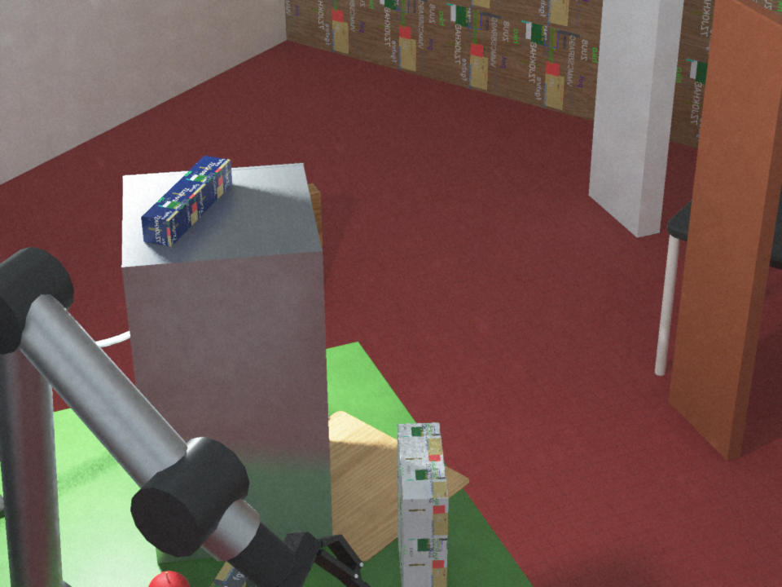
distant one of pixel (501, 493), pixel (312, 522)	pixel (501, 493)
distant one of the box at pixel (422, 506), pixel (100, 104)	pixel (100, 104)
distant one of pixel (10, 2), pixel (281, 479)	pixel (10, 2)
distant one of pixel (265, 479), pixel (477, 501)	pixel (477, 501)
